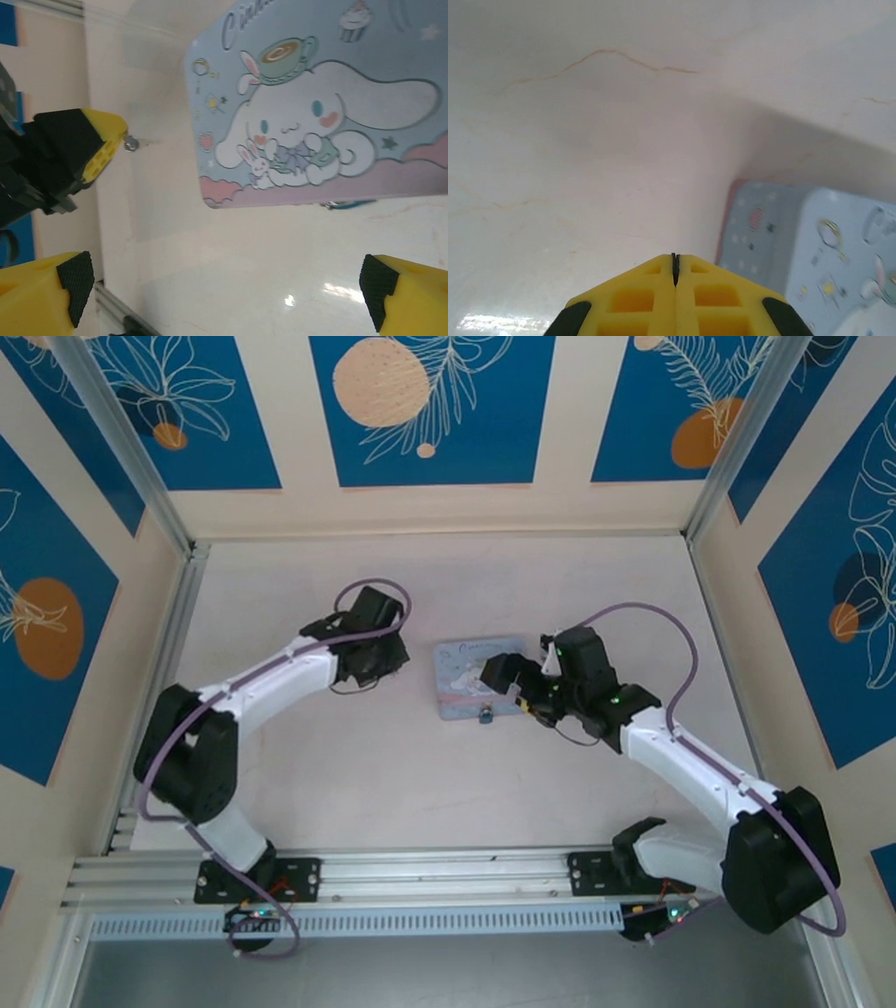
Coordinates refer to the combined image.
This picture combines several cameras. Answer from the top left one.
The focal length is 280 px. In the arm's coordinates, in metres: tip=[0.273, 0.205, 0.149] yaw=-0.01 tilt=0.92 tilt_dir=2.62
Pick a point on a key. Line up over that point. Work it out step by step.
Key: pixel (130, 144)
Spot straight below the gripper: (380, 209)
Gap right in the picture ≈ -0.416 m
Gap up in the picture ≈ 0.049 m
Picture right, in the arm's axes = (cos(yaw), sin(yaw)) = (cos(-0.01), sin(-0.01)) = (1.000, -0.010)
Picture up, in the arm's axes = (-sin(yaw), cos(yaw)) = (0.010, 1.000)
Move = gap right × picture right + gap up × picture up = -0.416 × (1.000, -0.010) + 0.049 × (0.010, 1.000) = (-0.416, 0.053) m
Goal = tip + move = (0.273, 0.205) + (-0.416, 0.053) = (-0.143, 0.258) m
Distance to move = √((-0.416)² + 0.053²) = 0.419 m
Lined up already (within 0.02 m)? 0.419 ≥ 0.02, so no
